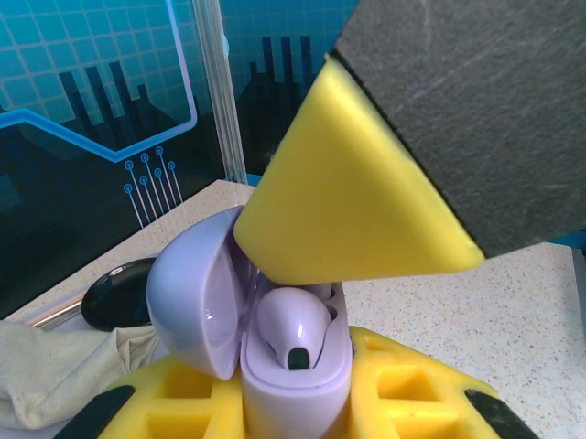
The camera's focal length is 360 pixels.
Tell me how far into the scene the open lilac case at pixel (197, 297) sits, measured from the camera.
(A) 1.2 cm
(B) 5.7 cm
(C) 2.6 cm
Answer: (B)
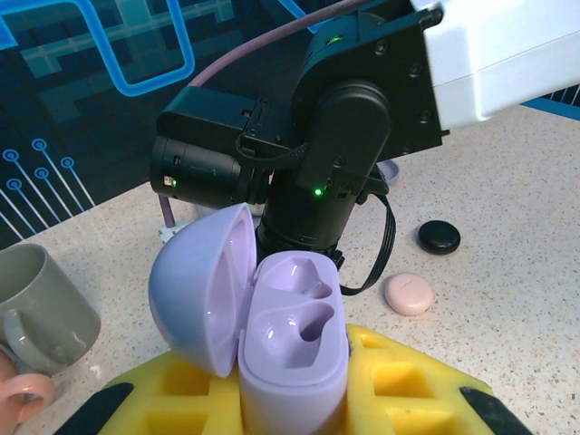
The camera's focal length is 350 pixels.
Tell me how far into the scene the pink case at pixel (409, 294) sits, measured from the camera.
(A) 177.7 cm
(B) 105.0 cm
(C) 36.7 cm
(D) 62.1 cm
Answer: (C)
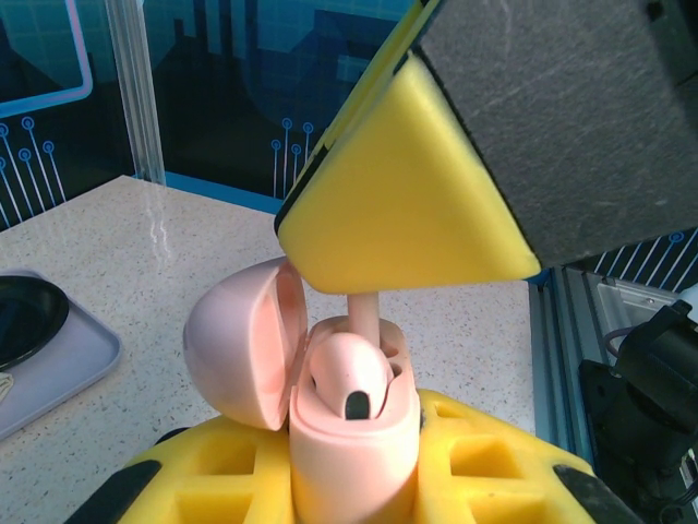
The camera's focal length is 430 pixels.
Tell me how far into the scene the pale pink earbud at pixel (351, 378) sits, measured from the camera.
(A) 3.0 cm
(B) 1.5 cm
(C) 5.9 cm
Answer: (C)
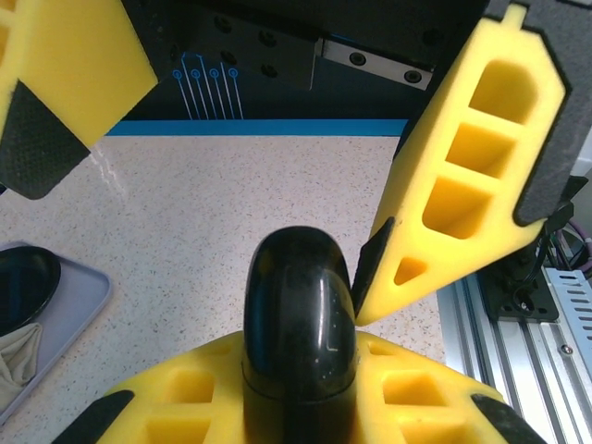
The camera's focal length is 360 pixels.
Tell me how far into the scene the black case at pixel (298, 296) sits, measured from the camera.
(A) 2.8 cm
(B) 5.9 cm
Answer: (B)
